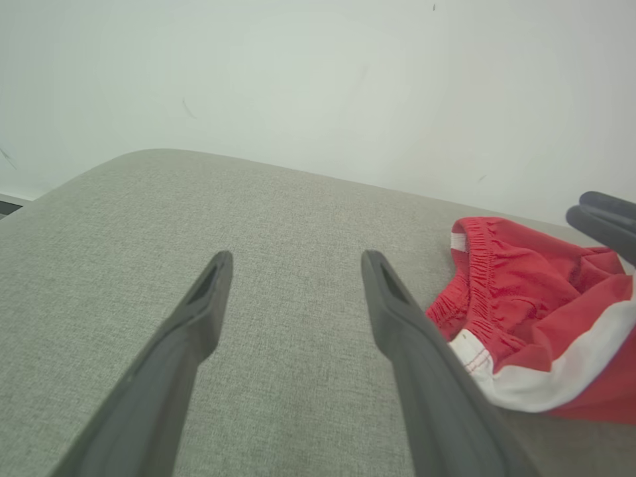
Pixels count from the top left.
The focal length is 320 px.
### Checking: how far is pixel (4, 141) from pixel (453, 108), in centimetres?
Around 96.4 centimetres.

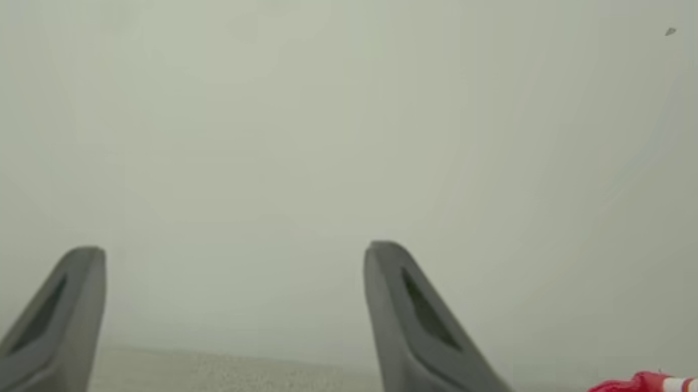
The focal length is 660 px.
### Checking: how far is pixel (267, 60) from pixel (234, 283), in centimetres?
Around 18.7 centimetres.

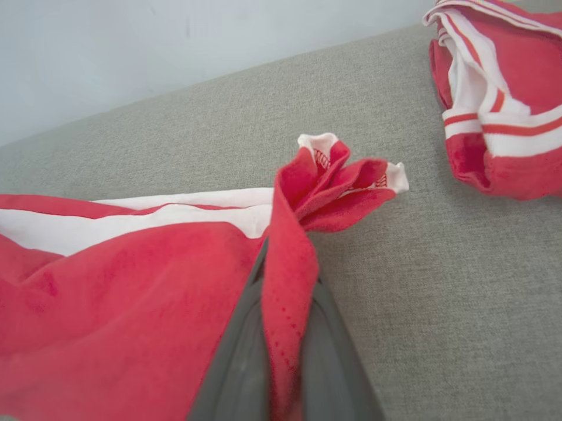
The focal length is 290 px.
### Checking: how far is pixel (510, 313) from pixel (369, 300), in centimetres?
Around 6.6 centimetres.

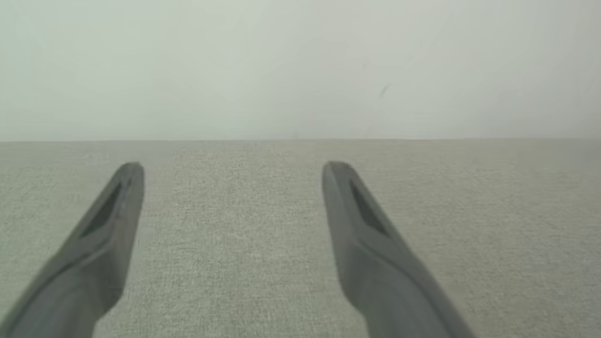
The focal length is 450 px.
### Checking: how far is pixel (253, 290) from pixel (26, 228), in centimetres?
Around 16.5 centimetres.

